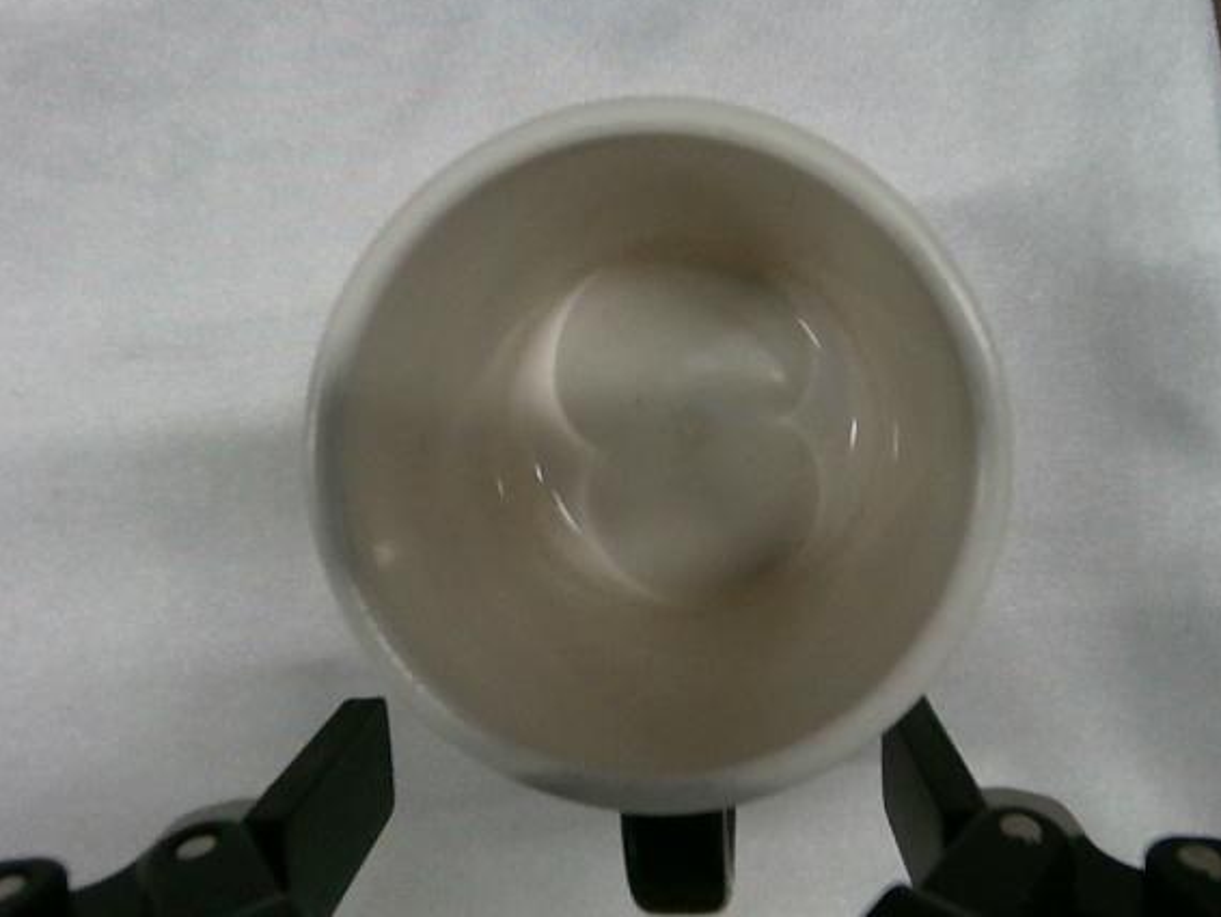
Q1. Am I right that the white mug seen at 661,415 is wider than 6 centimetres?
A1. Yes

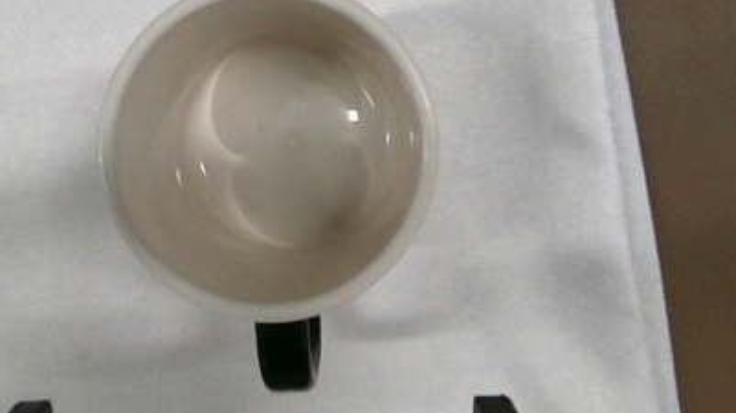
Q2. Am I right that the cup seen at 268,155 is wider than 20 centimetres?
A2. No

